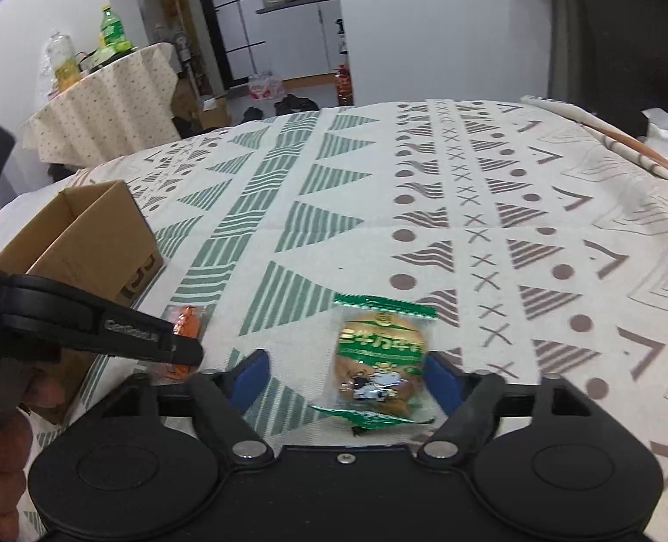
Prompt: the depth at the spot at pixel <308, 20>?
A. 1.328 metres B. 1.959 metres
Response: B.

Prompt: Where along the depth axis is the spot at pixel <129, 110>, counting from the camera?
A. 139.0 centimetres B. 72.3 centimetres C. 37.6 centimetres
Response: B.

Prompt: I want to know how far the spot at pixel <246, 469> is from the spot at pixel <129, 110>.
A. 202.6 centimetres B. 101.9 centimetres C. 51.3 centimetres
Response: B.

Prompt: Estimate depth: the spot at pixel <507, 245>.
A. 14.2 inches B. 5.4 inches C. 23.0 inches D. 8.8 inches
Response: D.

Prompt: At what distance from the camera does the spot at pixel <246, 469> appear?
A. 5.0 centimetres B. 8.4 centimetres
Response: A.

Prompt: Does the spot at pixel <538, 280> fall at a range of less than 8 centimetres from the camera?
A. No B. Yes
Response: A.

